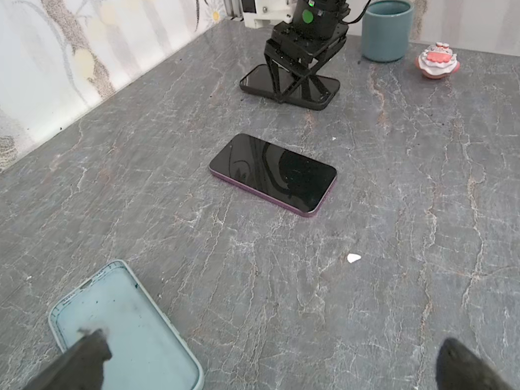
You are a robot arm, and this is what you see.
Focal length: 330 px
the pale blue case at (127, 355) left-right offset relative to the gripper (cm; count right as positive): -11.3
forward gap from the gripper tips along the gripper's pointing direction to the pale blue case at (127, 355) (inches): 4.5
